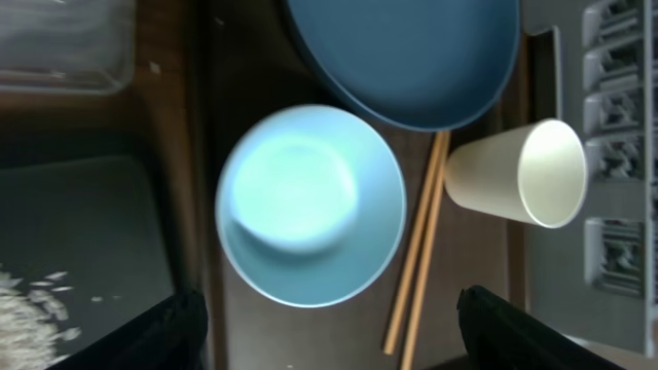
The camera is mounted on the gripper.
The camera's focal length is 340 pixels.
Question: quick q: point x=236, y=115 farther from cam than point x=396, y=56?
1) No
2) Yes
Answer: 1

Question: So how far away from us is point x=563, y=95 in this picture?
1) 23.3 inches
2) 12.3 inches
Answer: 2

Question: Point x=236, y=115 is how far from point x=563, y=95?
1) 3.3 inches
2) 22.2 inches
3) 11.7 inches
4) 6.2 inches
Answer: 3

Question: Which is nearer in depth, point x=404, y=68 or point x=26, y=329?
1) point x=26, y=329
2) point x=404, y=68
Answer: 1

